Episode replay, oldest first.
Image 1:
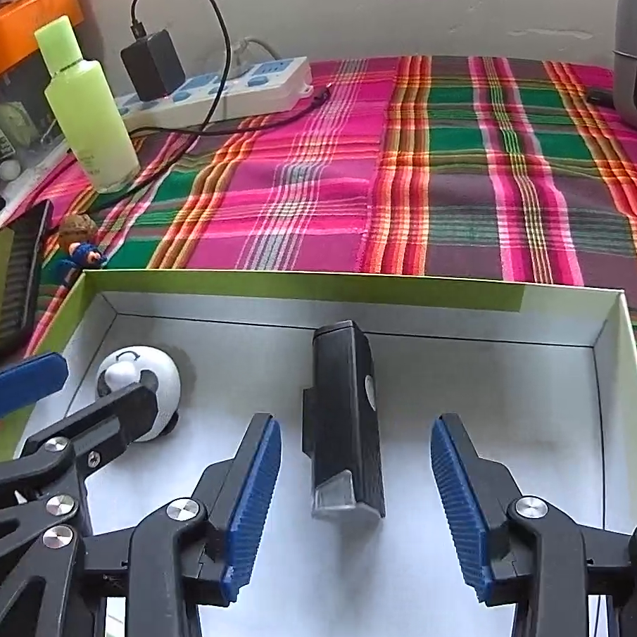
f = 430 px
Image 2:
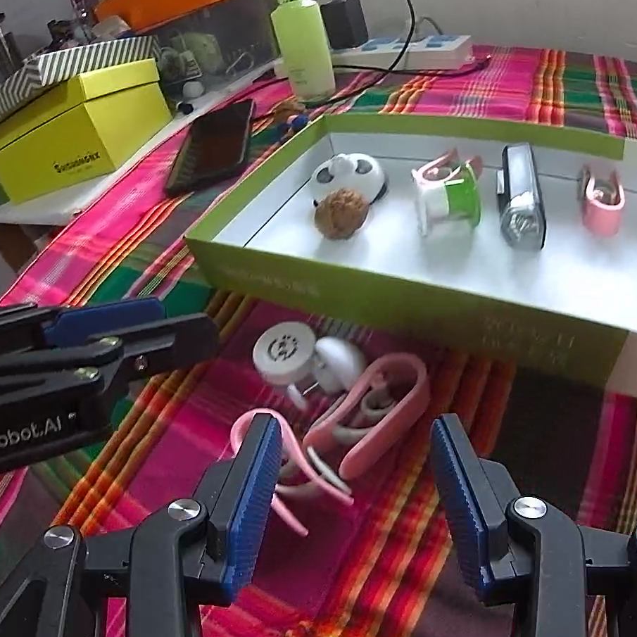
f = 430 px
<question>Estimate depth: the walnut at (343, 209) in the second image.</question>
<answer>Around 219 millimeters</answer>
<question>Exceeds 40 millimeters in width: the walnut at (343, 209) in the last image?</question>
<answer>No</answer>
